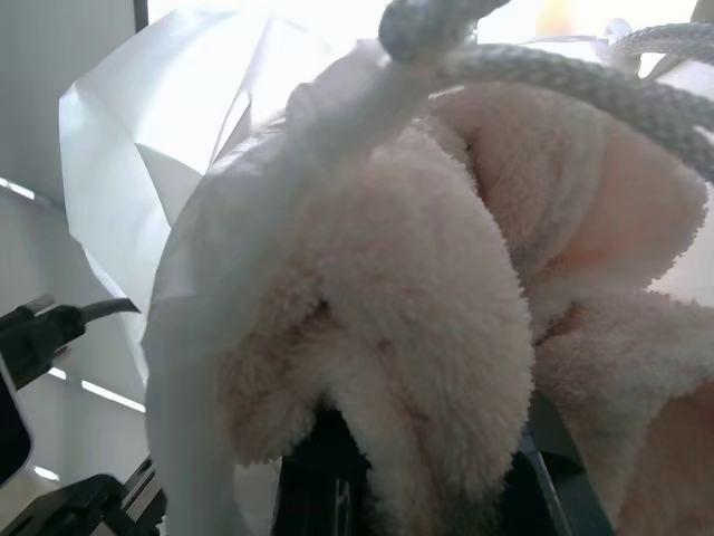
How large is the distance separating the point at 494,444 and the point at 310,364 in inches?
1.02

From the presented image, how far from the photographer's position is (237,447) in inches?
2.46

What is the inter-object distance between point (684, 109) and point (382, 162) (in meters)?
0.043

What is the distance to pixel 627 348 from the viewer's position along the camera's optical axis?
0.230ft

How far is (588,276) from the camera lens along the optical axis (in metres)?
0.081

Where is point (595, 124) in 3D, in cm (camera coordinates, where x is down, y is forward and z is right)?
(-2.5, 7.4, 4.2)

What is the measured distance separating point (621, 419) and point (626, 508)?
0.021 m

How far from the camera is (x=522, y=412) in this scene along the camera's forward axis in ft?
0.188

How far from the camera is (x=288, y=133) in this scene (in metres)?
0.062

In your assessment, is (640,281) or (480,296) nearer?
(480,296)

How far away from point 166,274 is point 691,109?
8.1cm

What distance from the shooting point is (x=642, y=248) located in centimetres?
8.1

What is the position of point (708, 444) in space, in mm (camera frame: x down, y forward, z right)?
(30, 75, 61)

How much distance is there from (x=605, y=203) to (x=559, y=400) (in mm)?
37

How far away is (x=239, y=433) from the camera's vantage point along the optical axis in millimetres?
62

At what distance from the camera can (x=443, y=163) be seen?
6.4 cm

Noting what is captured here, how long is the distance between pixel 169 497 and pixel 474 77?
0.079 meters

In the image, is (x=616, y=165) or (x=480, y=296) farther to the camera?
(x=616, y=165)

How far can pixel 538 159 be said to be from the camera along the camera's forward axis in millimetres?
75

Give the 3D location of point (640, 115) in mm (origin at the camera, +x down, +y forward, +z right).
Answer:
(-22, 62, 41)
